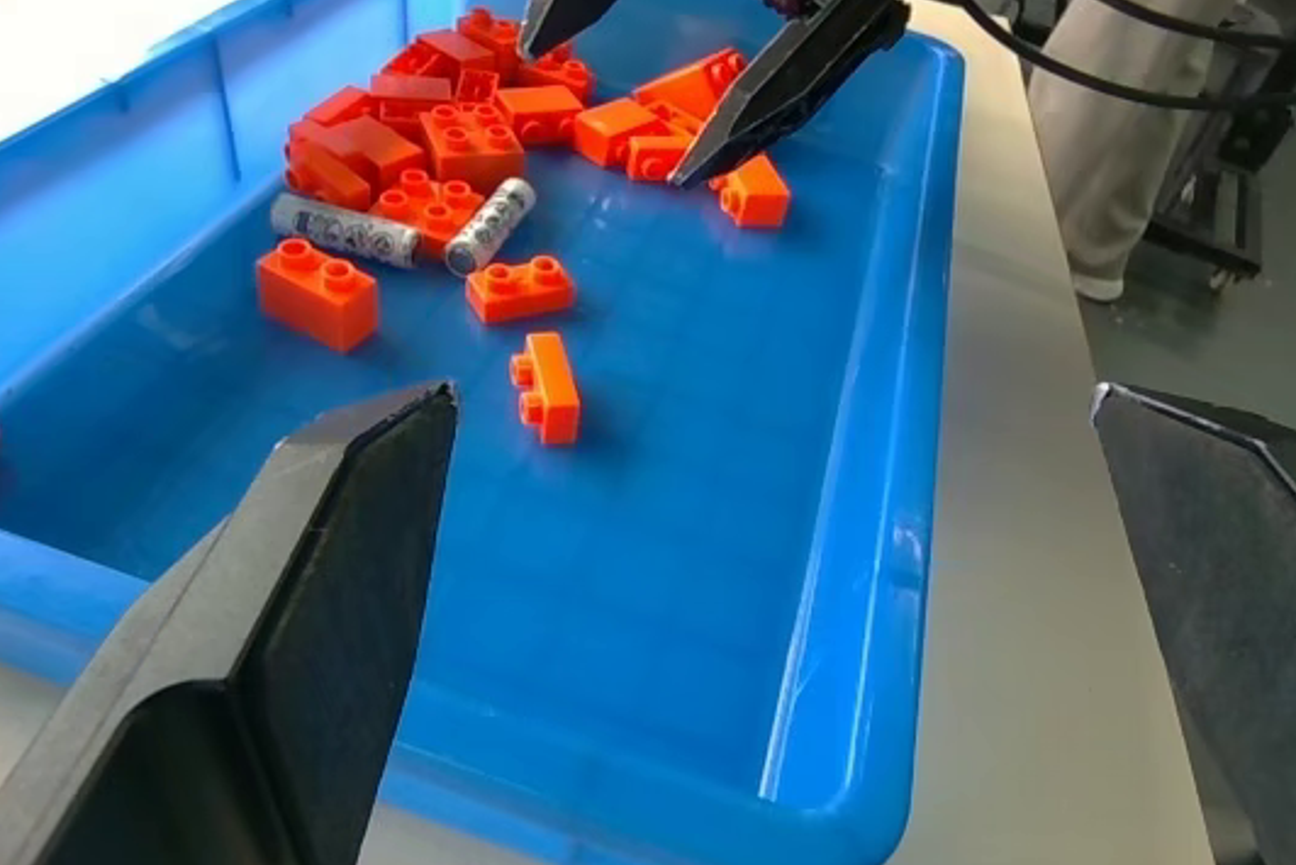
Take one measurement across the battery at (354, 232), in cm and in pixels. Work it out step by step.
Physical size ≈ 4.8 cm
Edge pixels: (272, 211), (416, 249)
Apparent size = sqrt((416 - 272)^2 + (249 - 211)^2) = 149 px
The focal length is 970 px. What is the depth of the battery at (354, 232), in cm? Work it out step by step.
Depth = focal length * physical size / apparent size = 970 * 4.8 / 149 = 31.2 cm
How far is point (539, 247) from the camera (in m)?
0.33
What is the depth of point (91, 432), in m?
0.24
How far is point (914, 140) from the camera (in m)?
0.40
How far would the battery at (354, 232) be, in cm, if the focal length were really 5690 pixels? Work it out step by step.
Depth = focal length * physical size / apparent size = 5690 * 4.8 / 149 = 183.3 cm
